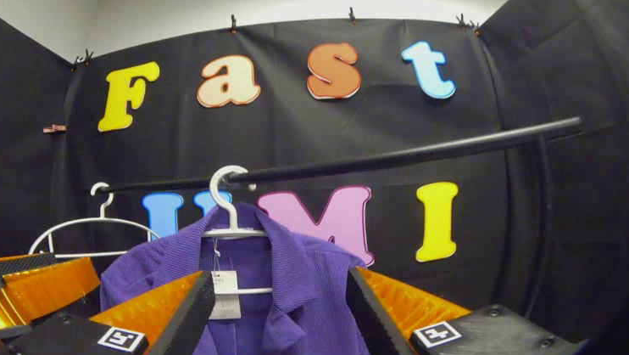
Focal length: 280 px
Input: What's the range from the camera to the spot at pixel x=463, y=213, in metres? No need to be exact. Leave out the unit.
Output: 0.83
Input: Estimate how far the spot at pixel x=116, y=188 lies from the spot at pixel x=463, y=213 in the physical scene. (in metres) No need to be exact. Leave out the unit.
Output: 1.00
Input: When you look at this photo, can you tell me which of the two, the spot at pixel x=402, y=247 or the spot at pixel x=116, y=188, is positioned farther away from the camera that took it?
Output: spot at pixel x=402, y=247
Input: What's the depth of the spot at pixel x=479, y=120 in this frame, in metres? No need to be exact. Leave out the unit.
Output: 0.88
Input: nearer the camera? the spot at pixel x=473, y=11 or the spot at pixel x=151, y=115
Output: spot at pixel x=151, y=115
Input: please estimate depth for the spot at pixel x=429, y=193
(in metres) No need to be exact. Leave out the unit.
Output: 0.83
